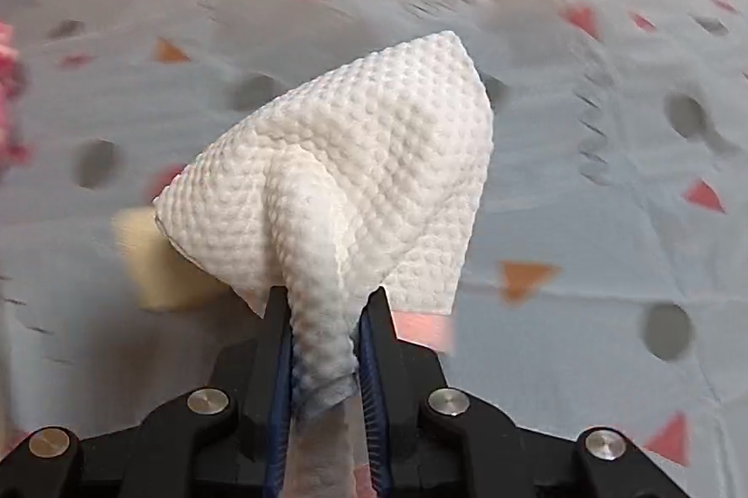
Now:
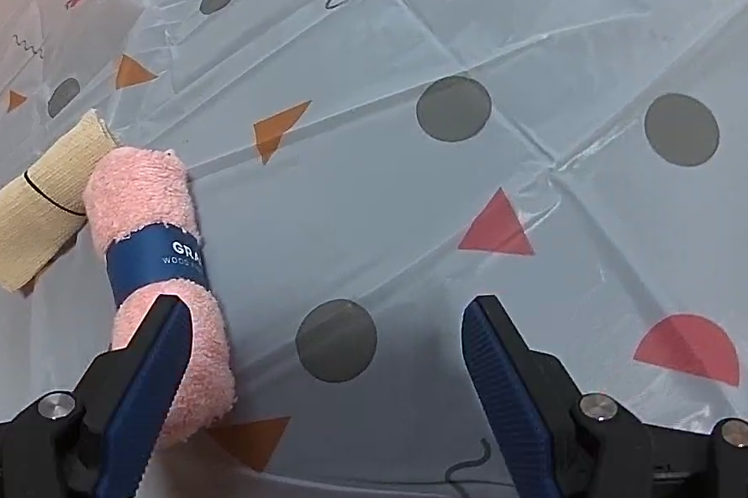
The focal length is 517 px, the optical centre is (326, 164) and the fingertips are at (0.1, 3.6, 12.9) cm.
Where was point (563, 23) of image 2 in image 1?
out of view
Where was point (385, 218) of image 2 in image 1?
[601, 405]
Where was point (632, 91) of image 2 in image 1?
out of view
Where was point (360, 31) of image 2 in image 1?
[610, 218]
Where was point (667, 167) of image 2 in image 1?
out of view
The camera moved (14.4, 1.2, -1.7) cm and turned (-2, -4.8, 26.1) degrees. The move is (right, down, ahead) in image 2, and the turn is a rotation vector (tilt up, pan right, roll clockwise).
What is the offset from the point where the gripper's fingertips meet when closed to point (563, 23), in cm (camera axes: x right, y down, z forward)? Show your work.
Match in image 1: out of view, so can't triangulate
Depth ≈ 19.6 cm
Right of the camera ≈ 10.0 cm
Down from the camera ≈ -5.9 cm
Offset = (right, down, depth) - fingertips = (10.0, -5.9, 19.6) - (0.1, 3.6, 12.9) = (9.9, -9.5, 6.7) cm
Between the fingers? no
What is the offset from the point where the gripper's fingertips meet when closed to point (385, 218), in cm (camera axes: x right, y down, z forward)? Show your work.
Match in image 1: (601, 405)
Lens distortion: too large to triangulate
Depth ≈ 19.0 cm
Right of the camera = (x - centre x) × depth / focal length = (385 - 326) × 19.0 / 517 = 2.2 cm
Down from the camera = (y - centre y) × depth / focal length = (218 - 164) × 19.0 / 517 = 2.0 cm
Offset = (right, down, depth) - fingertips = (2.2, 2.0, 19.0) - (0.1, 3.6, 12.9) = (2.1, -1.6, 6.1) cm
Between the fingers? no
